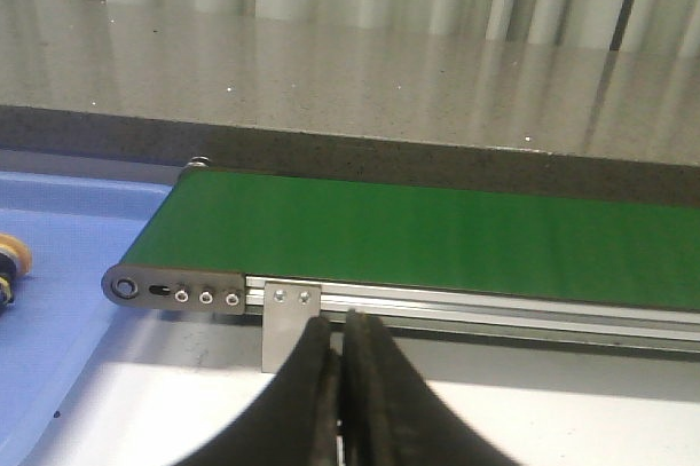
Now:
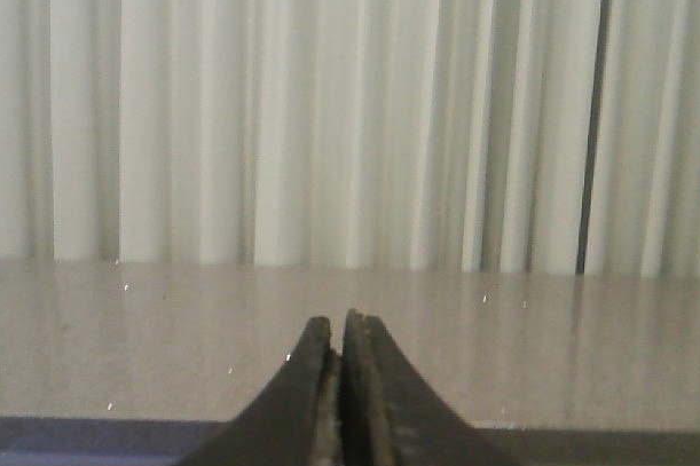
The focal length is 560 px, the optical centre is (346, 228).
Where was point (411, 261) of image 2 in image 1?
[431, 28]
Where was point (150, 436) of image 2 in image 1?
[141, 135]
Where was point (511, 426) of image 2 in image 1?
[536, 150]
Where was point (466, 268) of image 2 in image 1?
[491, 37]
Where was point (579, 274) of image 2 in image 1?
[613, 50]
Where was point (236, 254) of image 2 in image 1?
[235, 4]
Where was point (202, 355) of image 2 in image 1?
[196, 76]
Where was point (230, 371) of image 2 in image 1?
[228, 90]
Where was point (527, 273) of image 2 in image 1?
[557, 45]
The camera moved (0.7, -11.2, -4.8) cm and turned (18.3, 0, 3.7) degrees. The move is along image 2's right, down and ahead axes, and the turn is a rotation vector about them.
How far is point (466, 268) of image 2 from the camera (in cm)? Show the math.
Match in image 1: (491, 37)
Lens distortion: small
With the camera's turn undone = (491, 37) rotated by (-18.3, 0, -3.7) degrees = (477, 214)
Disparity in y = 214 - 268 = -54 px
Pixels from centre = 214 - 228 = -14 px
Depth = (focal length * move down - pixels from centre * move ahead) / disparity = (560 * (-11.2) - (-14) * (-4.8)) / (-54) = (-6272 - 67.2) / (-54) = -6339.2 / (-54) = 117.4 cm
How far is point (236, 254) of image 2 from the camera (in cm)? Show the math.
Match in image 1: (235, 4)
Lens distortion: small
With the camera's turn undone = (235, 4) rotated by (-18.3, 0, -3.7) degrees = (235, 201)
Disparity in y = 201 - 254 = -53 px
Pixels from centre = 201 - 228 = -27 px
Depth = (focal length * move down - pixels from centre * move ahead) / disparity = (560 * (-11.2) - (-27) * (-4.8)) / (-53) = (-6272 - 129.6) / (-53) = -6401.6 / (-53) = 120.8 cm
